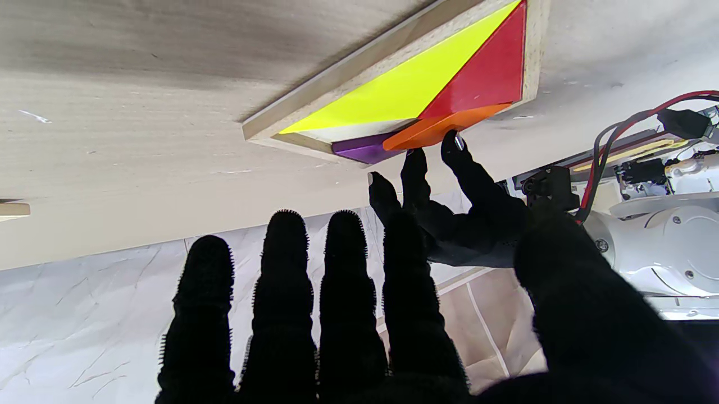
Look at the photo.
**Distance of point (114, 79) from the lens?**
about 4.9 in

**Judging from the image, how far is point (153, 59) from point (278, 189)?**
about 9.3 in

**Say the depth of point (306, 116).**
about 6.9 in

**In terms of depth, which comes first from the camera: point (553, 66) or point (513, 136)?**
point (553, 66)

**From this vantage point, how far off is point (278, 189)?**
about 13.9 in

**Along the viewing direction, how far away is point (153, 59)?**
about 4.7 in

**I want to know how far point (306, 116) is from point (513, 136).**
about 13.0 in

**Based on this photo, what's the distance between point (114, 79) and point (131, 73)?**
about 0.3 in

